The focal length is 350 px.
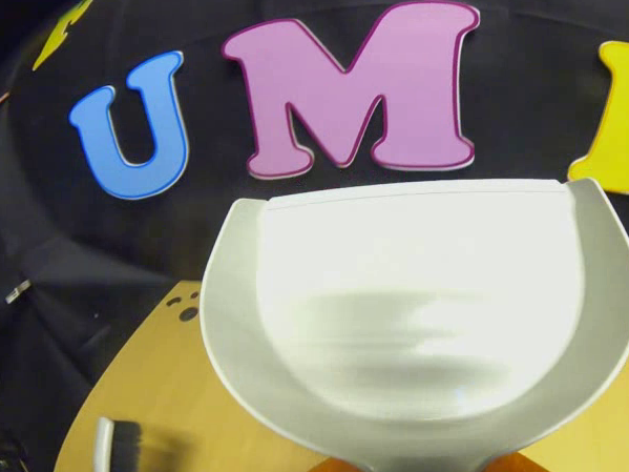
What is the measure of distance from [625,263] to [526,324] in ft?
0.18

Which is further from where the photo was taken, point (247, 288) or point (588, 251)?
point (247, 288)

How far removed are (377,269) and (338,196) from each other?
5.2 cm

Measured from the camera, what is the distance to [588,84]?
5.51 inches

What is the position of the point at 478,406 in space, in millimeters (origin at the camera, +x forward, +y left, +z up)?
(110, -64, -80)

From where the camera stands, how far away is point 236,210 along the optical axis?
0.19m

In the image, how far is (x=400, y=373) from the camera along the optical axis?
13.1cm

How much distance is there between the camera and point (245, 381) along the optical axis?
12.6 centimetres

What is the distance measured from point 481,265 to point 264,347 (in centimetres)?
11.4

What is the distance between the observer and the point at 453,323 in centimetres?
13.4

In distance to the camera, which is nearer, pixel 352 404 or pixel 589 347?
pixel 589 347

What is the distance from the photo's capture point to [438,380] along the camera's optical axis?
12.3 cm

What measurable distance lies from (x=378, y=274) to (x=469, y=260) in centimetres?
4.5

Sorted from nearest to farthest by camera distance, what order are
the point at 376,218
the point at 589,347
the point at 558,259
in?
the point at 589,347, the point at 558,259, the point at 376,218

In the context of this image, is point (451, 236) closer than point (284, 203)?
Yes

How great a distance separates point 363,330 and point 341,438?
0.192 feet

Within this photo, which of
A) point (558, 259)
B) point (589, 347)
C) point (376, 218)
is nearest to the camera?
point (589, 347)

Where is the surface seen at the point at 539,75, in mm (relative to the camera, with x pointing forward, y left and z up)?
(152, -123, 122)

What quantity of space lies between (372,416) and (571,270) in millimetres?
122

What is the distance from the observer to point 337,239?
6.84 inches

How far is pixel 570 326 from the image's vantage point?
4.37 inches

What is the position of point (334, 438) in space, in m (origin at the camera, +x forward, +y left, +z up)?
(0.105, -0.002, -0.085)

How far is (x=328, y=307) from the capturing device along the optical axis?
161 mm
